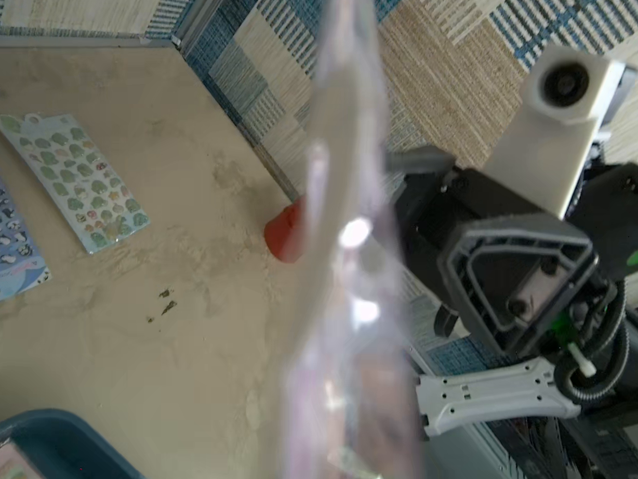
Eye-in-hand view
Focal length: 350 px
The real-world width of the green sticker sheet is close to 8.5 cm.
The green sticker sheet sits 46.7 cm from the camera.
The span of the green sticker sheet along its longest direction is 19.7 cm.
